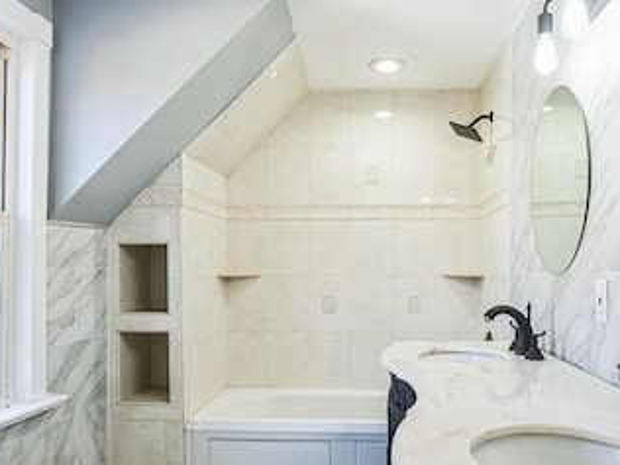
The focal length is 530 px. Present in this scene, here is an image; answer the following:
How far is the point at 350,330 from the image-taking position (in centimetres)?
345

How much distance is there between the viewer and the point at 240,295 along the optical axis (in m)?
3.52

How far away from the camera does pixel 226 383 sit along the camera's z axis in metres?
3.42

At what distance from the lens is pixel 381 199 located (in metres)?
3.52

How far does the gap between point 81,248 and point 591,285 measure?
216cm

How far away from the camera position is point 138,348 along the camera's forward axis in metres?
2.92

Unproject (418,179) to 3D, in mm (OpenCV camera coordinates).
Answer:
(720, -335, 3523)

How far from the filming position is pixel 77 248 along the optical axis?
8.23ft

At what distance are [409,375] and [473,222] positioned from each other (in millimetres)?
2096

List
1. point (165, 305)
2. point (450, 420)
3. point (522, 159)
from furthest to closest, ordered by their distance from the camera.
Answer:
1. point (165, 305)
2. point (522, 159)
3. point (450, 420)

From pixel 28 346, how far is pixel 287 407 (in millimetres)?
1603

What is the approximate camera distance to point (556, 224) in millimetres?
1978

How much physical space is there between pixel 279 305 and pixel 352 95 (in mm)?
1466

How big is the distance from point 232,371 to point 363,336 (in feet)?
2.95

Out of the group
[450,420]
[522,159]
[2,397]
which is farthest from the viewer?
[522,159]

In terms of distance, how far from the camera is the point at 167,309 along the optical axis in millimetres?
2941

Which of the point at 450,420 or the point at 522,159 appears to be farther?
the point at 522,159

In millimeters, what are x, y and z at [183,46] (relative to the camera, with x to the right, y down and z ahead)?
(-540, -787, 2375)

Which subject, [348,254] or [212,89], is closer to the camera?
[212,89]

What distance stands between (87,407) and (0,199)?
3.37 feet

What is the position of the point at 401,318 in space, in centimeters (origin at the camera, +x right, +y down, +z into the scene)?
(60, 58, 345)

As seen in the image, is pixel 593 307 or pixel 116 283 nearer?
pixel 593 307

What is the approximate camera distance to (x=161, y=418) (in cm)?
266
